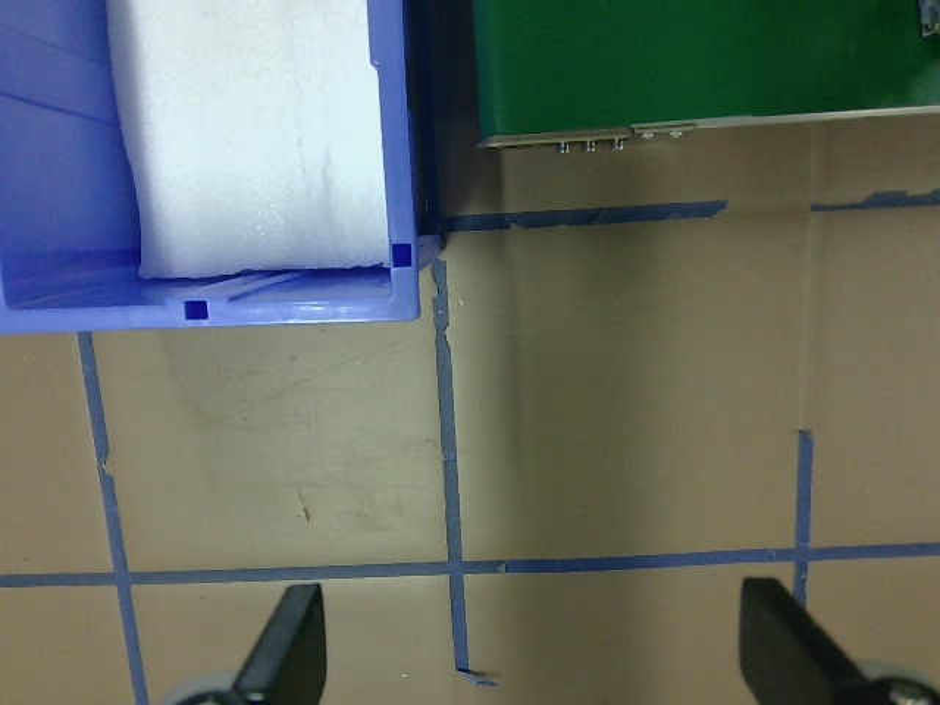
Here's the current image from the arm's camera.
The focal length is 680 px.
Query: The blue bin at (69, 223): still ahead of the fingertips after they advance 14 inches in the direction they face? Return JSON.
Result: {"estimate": false}
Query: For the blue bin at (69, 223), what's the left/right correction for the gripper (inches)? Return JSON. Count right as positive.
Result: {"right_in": -8.9}
